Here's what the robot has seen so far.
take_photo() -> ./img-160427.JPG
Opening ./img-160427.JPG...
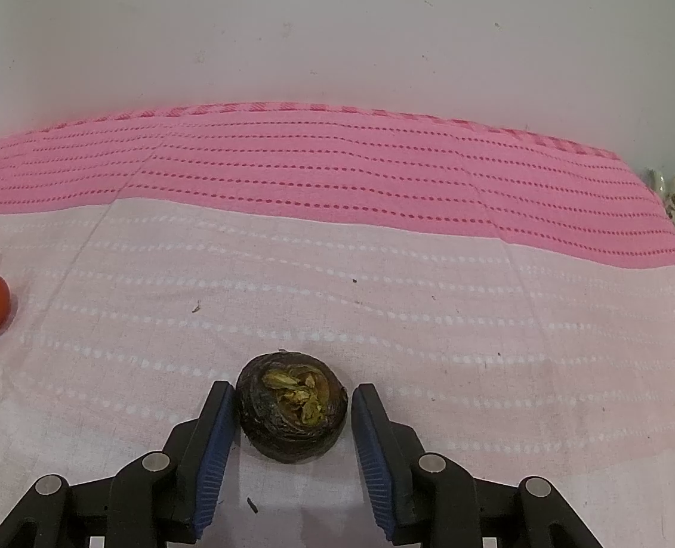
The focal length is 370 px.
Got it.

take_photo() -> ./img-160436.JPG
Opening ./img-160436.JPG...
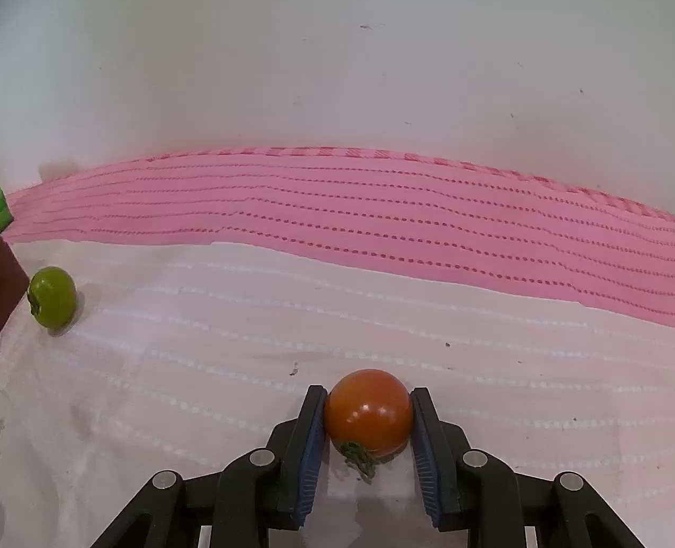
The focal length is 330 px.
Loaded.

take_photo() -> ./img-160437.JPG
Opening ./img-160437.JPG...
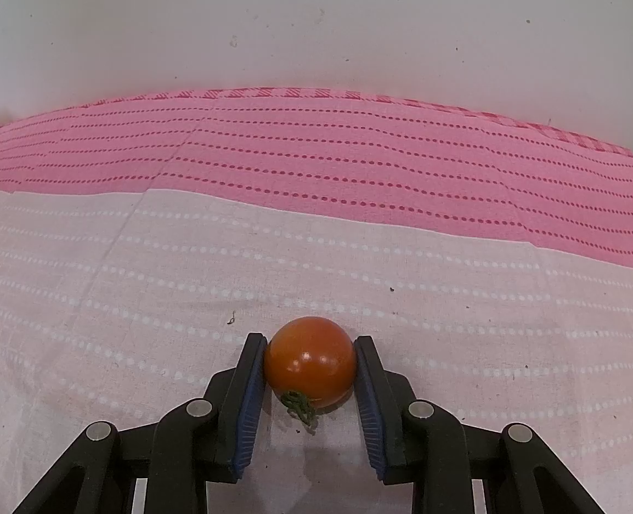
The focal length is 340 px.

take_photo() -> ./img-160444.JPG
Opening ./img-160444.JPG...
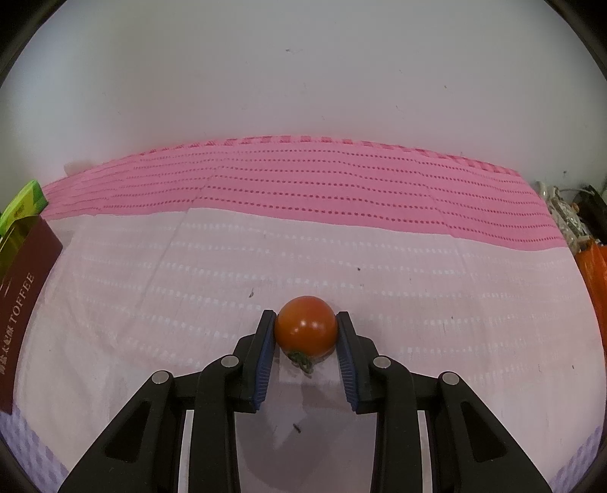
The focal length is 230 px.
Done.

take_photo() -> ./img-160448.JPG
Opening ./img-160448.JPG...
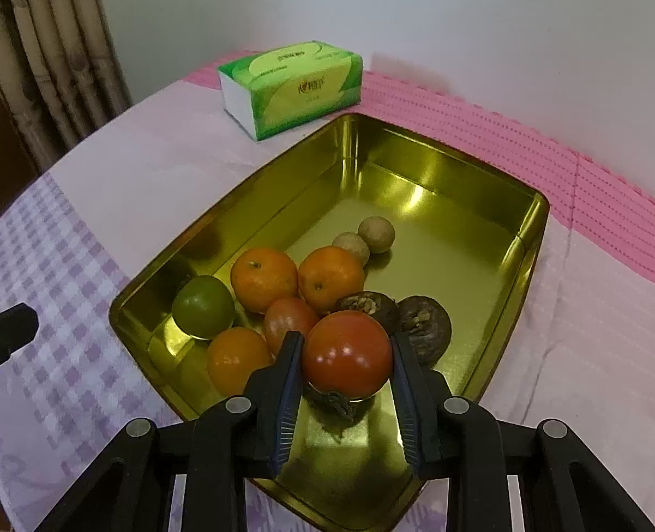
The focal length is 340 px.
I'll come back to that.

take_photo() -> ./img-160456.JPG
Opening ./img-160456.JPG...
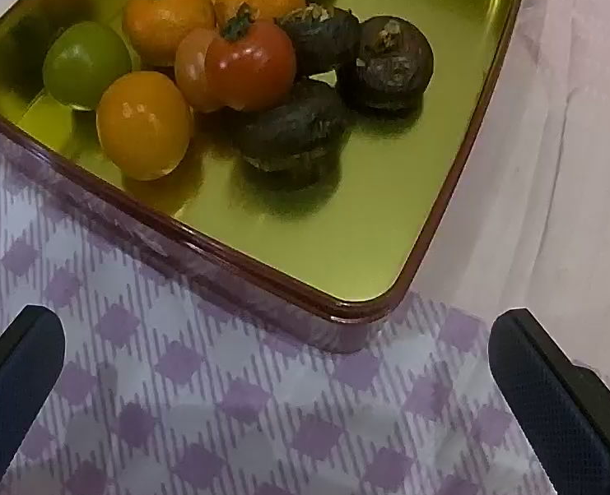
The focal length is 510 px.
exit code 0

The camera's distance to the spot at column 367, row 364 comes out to 6 in.
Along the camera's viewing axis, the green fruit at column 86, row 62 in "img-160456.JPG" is 7 in out.
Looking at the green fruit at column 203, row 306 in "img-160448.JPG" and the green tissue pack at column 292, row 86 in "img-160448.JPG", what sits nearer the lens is the green fruit.
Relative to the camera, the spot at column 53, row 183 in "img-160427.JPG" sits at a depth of 8 in.
